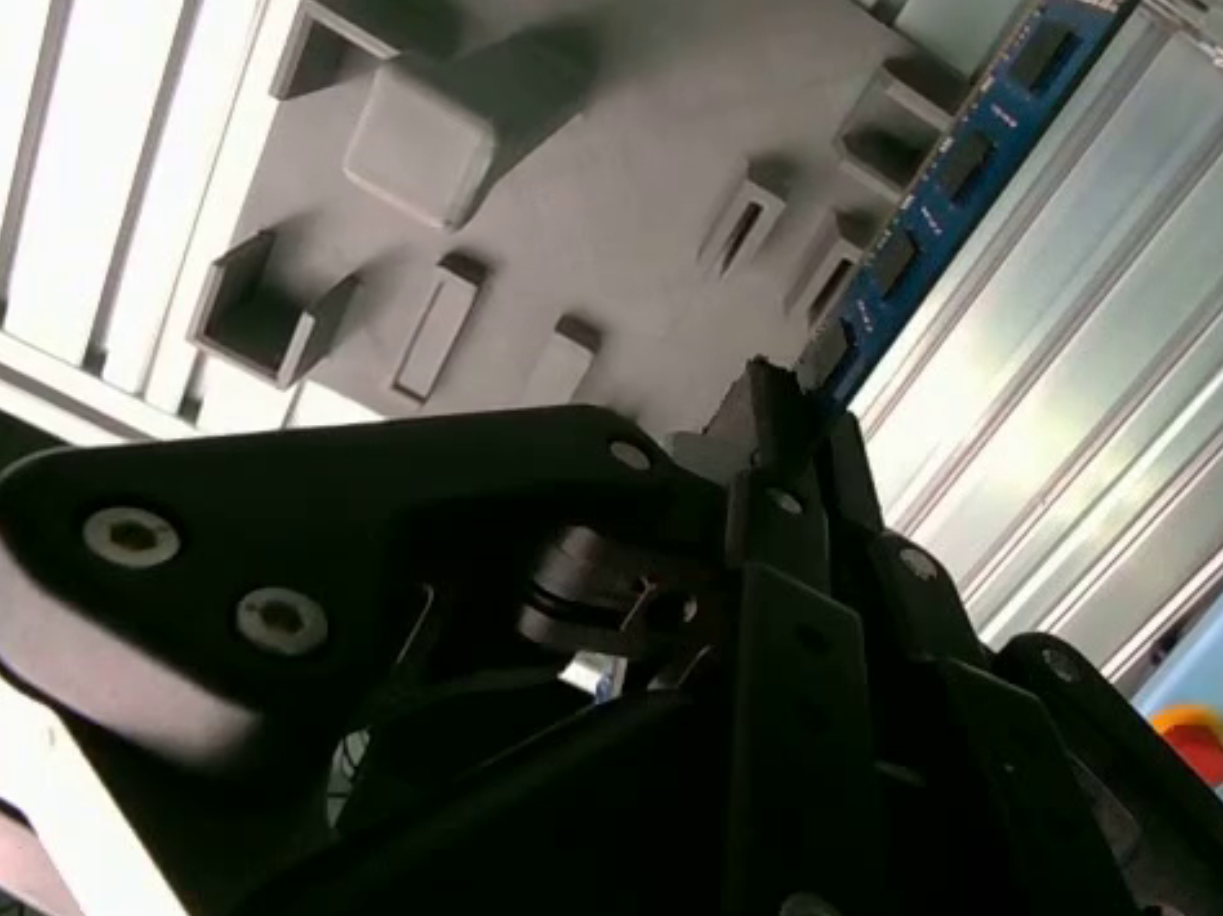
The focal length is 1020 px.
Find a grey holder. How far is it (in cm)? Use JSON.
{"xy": [246, 323], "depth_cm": 36.8}
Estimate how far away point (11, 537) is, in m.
0.07
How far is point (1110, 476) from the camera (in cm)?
40.6
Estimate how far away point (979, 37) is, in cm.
32.9
